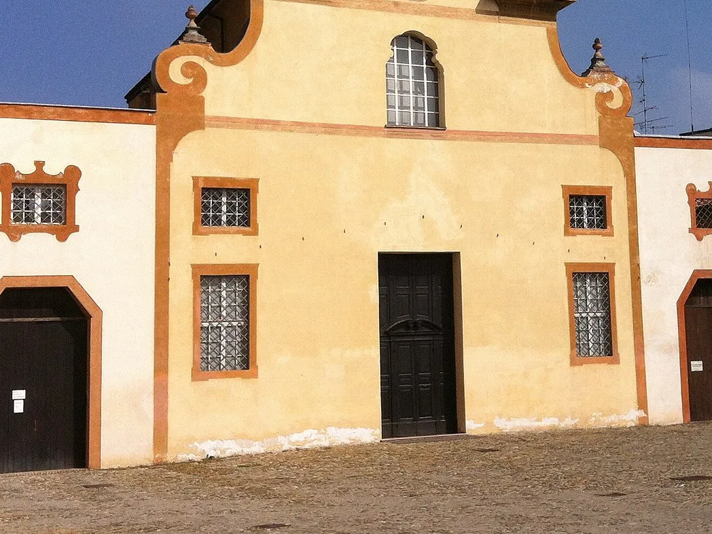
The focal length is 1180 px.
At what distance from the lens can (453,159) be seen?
21.5 m

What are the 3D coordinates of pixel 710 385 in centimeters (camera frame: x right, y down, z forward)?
(707, 239, 2318)

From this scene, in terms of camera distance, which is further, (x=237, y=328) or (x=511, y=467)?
(x=237, y=328)

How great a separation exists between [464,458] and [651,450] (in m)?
2.92

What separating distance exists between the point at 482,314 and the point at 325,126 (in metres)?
4.45

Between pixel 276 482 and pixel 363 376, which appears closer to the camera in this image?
pixel 276 482

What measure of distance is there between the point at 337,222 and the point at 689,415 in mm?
8085

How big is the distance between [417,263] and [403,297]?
2.19 feet

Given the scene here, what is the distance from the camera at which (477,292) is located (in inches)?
845

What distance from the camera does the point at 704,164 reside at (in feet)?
76.0

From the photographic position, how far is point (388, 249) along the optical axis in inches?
827

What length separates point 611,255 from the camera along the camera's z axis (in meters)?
22.4

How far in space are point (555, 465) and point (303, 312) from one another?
5507 millimetres

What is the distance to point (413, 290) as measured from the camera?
2144cm

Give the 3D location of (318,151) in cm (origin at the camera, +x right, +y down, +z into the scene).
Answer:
(-64, -202, 2072)

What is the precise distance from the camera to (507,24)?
2232cm

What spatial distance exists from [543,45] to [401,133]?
12.0ft

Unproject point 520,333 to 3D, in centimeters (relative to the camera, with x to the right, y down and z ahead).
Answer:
(304, 124, 2173)

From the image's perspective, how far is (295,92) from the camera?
20.7 metres

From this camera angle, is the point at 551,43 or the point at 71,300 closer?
the point at 71,300

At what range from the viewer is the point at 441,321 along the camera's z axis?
21.6 metres
